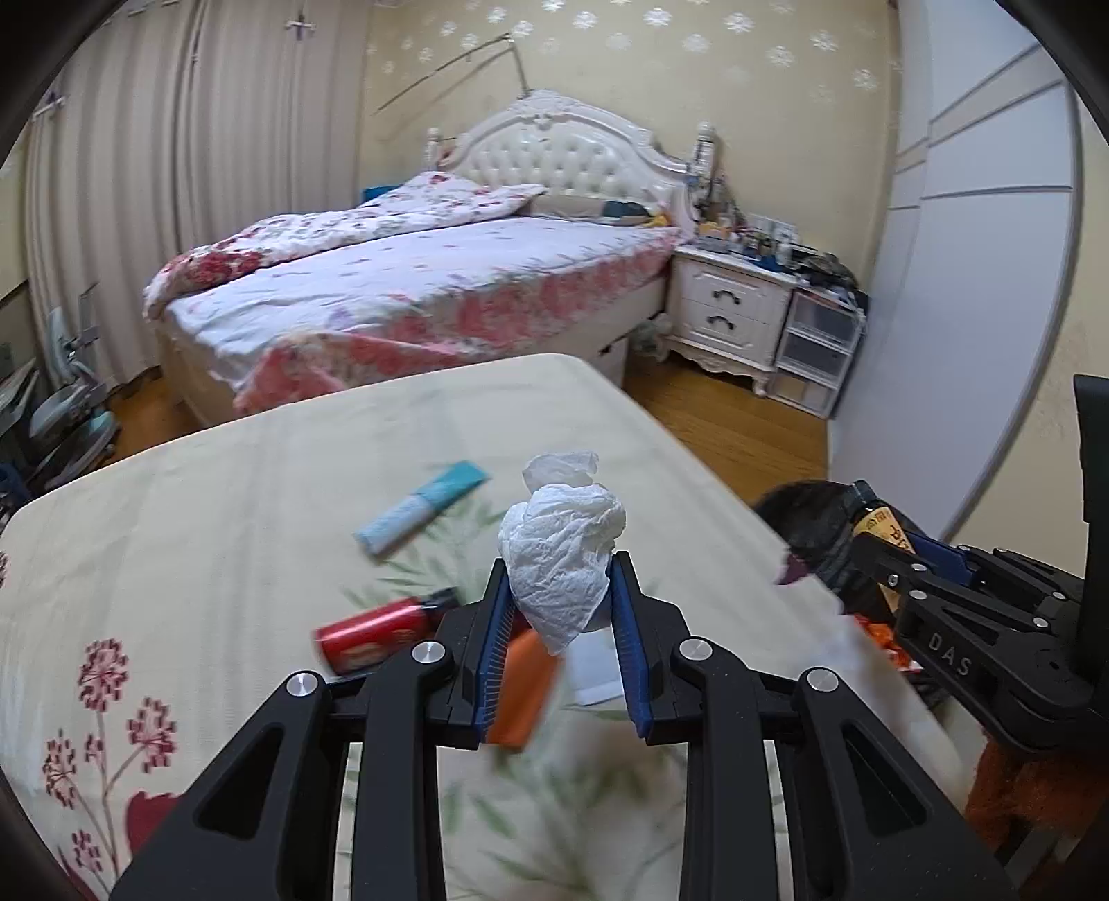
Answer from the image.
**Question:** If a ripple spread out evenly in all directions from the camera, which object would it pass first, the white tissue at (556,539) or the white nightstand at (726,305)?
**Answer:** the white tissue

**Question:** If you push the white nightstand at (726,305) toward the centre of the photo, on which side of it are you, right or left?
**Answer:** right

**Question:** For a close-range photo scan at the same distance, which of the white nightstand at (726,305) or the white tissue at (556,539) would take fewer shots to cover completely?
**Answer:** the white tissue

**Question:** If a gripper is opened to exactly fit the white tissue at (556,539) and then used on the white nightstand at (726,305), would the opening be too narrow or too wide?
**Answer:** too narrow

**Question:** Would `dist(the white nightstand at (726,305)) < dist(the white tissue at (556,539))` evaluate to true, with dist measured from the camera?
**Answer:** no

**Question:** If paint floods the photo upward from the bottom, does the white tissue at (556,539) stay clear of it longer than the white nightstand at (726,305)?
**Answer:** no

